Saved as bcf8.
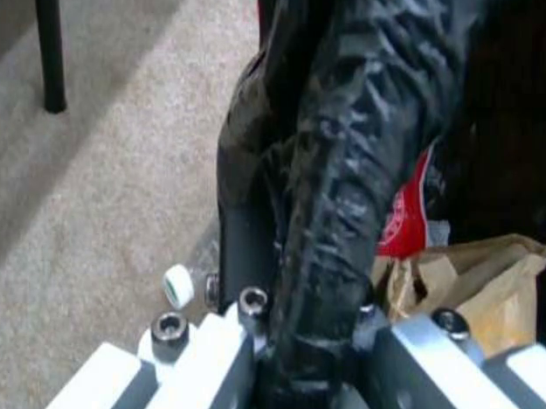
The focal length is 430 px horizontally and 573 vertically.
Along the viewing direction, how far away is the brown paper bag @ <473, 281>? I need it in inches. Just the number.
9.3
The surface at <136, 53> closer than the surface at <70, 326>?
No.
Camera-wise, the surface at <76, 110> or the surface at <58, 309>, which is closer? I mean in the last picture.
surface at <58, 309>
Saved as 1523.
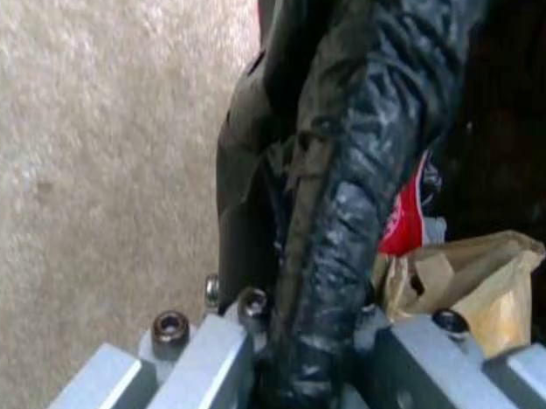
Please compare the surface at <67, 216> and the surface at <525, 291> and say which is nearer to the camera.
surface at <525, 291>
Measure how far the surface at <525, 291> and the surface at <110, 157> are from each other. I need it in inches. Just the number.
11.5
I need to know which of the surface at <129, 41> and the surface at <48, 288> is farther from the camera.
surface at <129, 41>
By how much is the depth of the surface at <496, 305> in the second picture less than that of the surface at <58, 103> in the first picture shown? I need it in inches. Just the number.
11.7
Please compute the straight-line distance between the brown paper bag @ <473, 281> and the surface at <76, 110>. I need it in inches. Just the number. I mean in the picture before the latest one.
19.0
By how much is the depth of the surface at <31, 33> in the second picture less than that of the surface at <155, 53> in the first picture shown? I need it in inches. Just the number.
12.0
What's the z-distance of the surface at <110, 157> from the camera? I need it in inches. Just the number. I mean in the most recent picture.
13.4
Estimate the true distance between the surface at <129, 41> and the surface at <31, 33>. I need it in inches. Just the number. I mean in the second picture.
3.3
